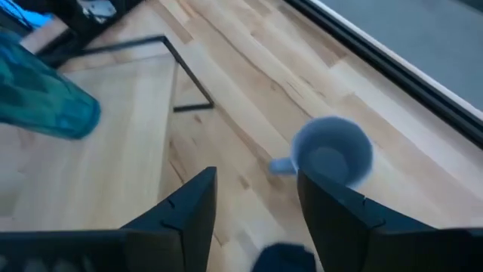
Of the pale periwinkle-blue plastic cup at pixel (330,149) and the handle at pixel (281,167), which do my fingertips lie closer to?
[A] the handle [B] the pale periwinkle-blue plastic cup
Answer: A
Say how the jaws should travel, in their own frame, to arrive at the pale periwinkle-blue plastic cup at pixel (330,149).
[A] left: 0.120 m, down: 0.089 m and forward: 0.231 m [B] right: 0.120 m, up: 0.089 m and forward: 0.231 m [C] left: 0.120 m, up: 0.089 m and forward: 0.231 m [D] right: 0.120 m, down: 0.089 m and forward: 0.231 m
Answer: D
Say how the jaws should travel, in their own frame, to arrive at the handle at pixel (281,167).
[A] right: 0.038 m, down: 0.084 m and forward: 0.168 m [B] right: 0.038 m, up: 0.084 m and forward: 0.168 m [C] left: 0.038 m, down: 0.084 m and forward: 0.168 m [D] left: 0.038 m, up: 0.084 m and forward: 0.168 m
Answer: A
